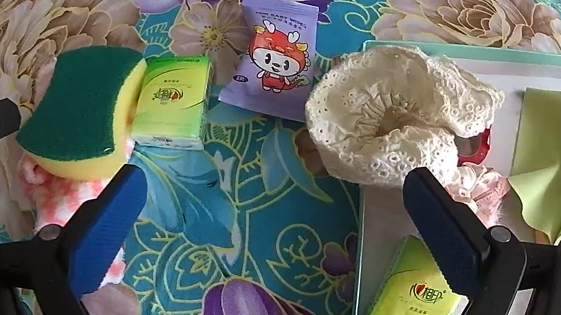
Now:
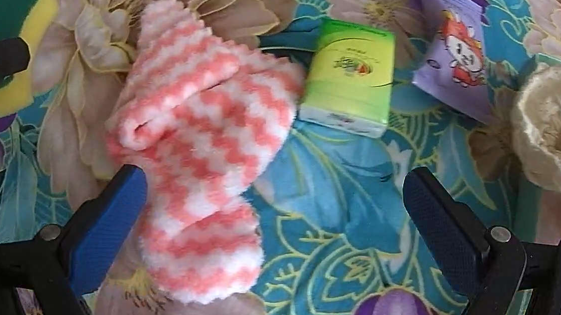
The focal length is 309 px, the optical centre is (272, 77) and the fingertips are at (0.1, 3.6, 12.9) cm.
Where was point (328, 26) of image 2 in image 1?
[152, 64]
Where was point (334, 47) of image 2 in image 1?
[154, 81]
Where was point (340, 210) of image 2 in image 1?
[178, 214]
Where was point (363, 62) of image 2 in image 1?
[175, 89]
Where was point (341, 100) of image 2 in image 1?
[159, 125]
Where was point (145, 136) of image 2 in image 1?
[42, 172]
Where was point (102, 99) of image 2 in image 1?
[17, 149]
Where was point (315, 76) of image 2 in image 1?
[140, 109]
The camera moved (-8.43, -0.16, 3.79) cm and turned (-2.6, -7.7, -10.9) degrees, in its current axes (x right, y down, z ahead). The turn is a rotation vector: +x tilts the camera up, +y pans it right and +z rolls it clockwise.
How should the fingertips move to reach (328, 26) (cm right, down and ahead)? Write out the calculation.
Same point in image 1: (152, 64)
Lens distortion: small
Without the rotation = (152, 64) rotated by (2.6, 7.7, 10.9) degrees = (203, 33)
Disparity in x = 203 − 328 = -125 px
Pixels from centre = 203 − 272 = -69 px
Depth = (focal length × move right − pixels from centre × move ahead) ÷ disparity = (309 × (-8.43) − (-69) × 3.79) ÷ (-125) = (-2604.87 − (-261.51)) ÷ (-125) = -2343.36 ÷ (-125) = 18.7 cm
Right of the camera = (x − centre x) × depth ÷ focal length = (328 − 272) × 18.7 ÷ 309 = 3.4 cm
Down from the camera = (y − centre y) × depth ÷ focal length = (26 − 77) × 18.7 ÷ 309 = -3.1 cm
From the fingertips = (right, down, depth) − fingertips = (3.4, -3.1, 18.7) − (0.1, 3.6, 12.9) = (3.3, -6.7, 5.8) cm
Between the fingers? no
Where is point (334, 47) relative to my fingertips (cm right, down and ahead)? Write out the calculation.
Same point in image 1: (154, 81)
Lens distortion: small
Without the rotation = (154, 81) rotated by (2.6, 7.7, 10.9) degrees = (202, 49)
Disparity in x = 202 − 334 = -132 px
Pixels from centre = 202 − 272 = -70 px
Depth = (focal length × move right − pixels from centre × move ahead) ÷ disparity = (309 × (-8.43) − (-70) × 3.79) ÷ (-132) = (-2604.87 − (-265.3)) ÷ (-132) = -2339.57 ÷ (-132) = 17.7 cm
Right of the camera = (x − centre x) × depth ÷ focal length = (334 − 272) × 17.7 ÷ 309 = 3.6 cm
Down from the camera = (y − centre y) × depth ÷ focal length = (47 − 77) × 17.7 ÷ 309 = -1.7 cm
From the fingertips = (right, down, depth) − fingertips = (3.6, -1.7, 17.7) − (0.1, 3.6, 12.9) = (3.5, -5.3, 4.8) cm
Between the fingers? no
